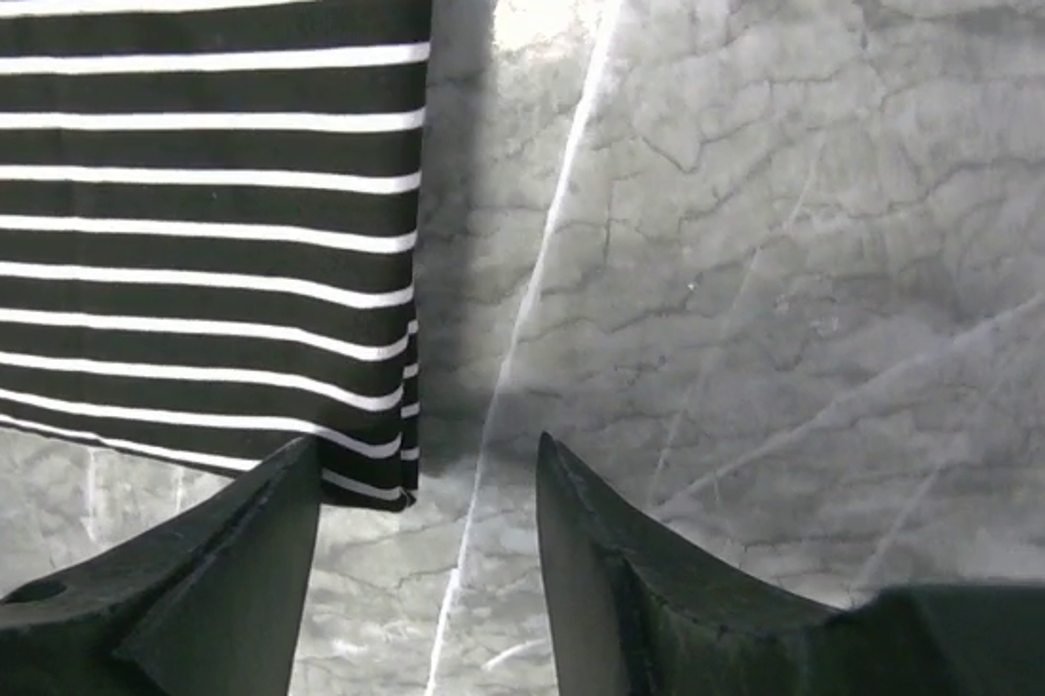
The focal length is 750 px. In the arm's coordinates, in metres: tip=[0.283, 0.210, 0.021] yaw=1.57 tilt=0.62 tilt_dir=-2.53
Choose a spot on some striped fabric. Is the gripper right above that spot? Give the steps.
Striped fabric: pixel (126, 134)
Going straight down, the gripper lands at: (445, 438)
Error right in the picture ≈ -0.057 m
Error up in the picture ≈ 0.062 m
Picture right, in the arm's axes = (cos(yaw), sin(yaw)) = (cos(1.57), sin(1.57)) = (0.001, 1.000)
Picture up, in the arm's axes = (-sin(yaw), cos(yaw)) = (-1.000, 0.001)
Move = error right × picture right + error up × picture up = -0.057 × (0.001, 1.000) + 0.062 × (-1.000, 0.001) = (-0.062, -0.057) m
Target = tip + move = (0.283, 0.210) + (-0.062, -0.057) = (0.221, 0.153) m
Length of the move = √((-0.062)² + (-0.057)²) = 0.084 m
Lined up (within 0.02 m)? 0.084 ≥ 0.02, so no
